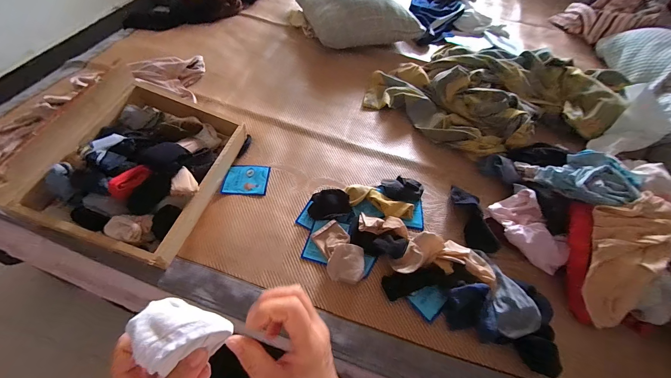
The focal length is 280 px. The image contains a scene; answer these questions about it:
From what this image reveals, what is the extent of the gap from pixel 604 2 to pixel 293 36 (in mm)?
1329

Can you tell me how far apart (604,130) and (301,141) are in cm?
88.4

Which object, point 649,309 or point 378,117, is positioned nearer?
point 649,309

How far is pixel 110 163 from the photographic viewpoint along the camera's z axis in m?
0.564

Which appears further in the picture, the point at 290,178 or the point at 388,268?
the point at 290,178

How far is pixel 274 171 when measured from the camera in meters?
0.726

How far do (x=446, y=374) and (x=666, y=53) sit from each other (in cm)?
129.3

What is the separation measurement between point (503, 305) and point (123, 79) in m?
0.949

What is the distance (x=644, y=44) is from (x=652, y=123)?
454 millimetres

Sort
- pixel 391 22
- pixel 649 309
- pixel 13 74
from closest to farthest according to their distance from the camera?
pixel 649 309 → pixel 391 22 → pixel 13 74

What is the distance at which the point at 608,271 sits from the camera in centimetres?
52.7

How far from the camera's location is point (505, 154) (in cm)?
75.9

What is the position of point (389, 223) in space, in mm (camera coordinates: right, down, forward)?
(121, 76, 629)

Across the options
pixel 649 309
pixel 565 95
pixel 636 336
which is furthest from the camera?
pixel 565 95

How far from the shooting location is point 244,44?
1020 mm

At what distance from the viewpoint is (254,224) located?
640mm

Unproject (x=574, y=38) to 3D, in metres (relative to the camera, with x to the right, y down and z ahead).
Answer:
(1.022, -0.644, 1.213)

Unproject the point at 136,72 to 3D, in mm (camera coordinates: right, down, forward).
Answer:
(-547, -318, 776)

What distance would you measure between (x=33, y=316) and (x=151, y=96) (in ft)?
3.570

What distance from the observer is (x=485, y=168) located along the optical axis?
75.4 centimetres

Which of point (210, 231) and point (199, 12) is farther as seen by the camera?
point (199, 12)

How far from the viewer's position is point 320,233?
0.630 metres

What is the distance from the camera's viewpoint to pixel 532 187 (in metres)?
0.686
